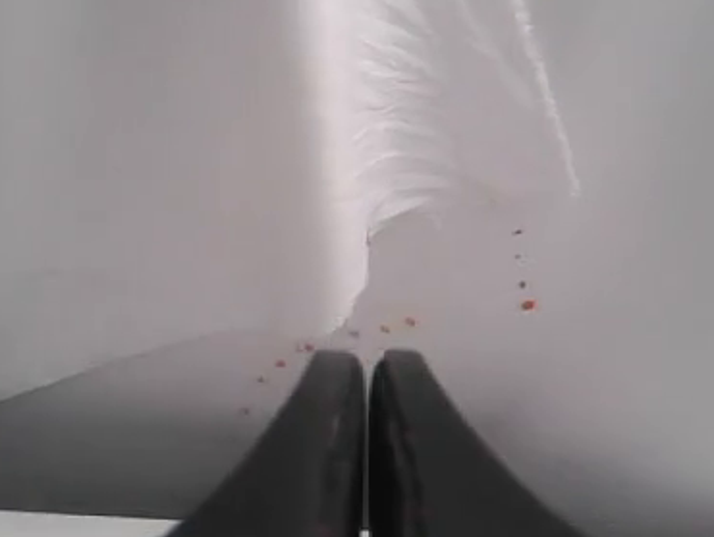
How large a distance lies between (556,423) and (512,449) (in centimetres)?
4.3

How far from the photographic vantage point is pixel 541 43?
0.543 meters

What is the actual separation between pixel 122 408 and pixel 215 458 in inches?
3.35

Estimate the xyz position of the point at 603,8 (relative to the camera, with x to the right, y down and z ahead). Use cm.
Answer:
(13.7, -14.5, 52.4)

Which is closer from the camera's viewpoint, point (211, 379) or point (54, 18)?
point (54, 18)

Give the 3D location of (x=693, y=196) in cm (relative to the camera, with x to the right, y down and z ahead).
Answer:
(20.5, -4.4, 58.0)

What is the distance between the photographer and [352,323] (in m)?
0.694

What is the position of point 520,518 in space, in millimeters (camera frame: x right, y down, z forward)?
(13, 20, 78)

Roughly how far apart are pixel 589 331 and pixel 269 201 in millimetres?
236

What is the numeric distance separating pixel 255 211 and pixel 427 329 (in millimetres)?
156

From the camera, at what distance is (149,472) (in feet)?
2.651

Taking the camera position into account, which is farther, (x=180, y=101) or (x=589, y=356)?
(x=589, y=356)

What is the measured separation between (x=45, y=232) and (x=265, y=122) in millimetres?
199

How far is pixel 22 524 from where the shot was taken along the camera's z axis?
0.736m

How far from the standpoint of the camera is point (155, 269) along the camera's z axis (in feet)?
2.198

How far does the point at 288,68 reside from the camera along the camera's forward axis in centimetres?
55.0

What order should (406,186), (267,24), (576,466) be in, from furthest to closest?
(576,466) → (406,186) → (267,24)

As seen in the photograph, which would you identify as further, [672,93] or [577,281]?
[577,281]

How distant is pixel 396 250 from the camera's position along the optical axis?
0.649 metres

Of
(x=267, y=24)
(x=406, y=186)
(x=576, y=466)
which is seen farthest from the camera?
(x=576, y=466)

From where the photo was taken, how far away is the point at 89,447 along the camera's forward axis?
31.72 inches

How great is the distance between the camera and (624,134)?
565 millimetres

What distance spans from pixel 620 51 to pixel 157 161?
11.59 inches
